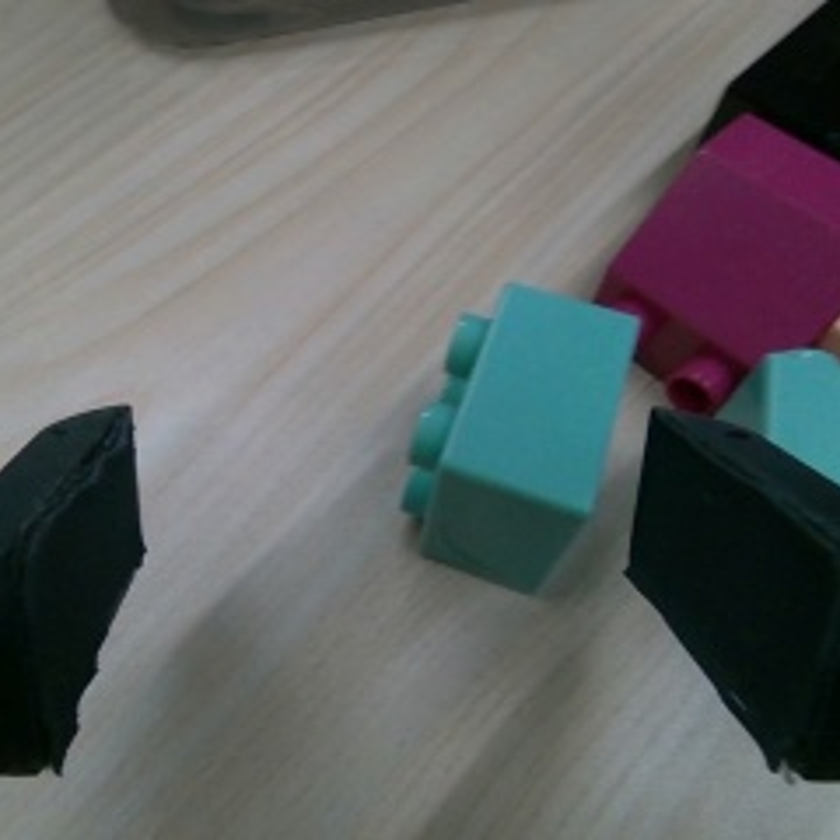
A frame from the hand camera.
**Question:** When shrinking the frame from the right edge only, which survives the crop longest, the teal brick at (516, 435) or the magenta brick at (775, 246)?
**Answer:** the teal brick

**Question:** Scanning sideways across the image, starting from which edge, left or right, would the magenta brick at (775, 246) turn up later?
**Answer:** left

